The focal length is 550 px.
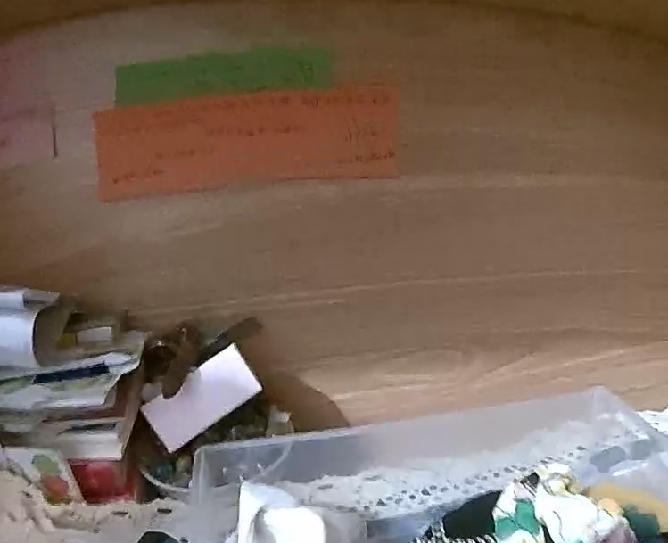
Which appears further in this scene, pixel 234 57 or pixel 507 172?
pixel 507 172

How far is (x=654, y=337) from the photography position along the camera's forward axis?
18.74 inches

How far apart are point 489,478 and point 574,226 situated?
22.3 centimetres

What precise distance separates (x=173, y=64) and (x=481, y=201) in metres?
0.244

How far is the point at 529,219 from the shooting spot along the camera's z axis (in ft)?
1.375

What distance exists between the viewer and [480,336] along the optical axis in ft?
1.435

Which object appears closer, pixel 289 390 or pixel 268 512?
pixel 268 512

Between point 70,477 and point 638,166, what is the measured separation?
48.6 centimetres

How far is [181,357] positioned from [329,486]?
0.402 ft

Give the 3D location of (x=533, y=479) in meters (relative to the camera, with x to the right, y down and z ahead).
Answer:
(0.099, 0.102, 0.246)

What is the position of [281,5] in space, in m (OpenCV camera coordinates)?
(-0.040, -0.182, 0.341)

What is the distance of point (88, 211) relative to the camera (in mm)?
350

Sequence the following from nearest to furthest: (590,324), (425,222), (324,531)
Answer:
(324,531), (425,222), (590,324)

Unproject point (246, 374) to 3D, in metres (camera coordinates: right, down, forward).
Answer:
(-0.054, 0.061, 0.328)

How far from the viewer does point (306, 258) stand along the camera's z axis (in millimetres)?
392

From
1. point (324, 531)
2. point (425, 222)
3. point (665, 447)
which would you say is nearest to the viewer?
point (324, 531)

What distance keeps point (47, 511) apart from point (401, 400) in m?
0.287

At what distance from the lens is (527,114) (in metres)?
0.395

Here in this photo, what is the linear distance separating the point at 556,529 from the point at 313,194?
0.866ft

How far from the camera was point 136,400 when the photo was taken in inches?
12.41

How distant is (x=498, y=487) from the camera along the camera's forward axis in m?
0.337

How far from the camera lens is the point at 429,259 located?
41.1 cm

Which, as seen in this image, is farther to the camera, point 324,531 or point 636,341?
point 636,341
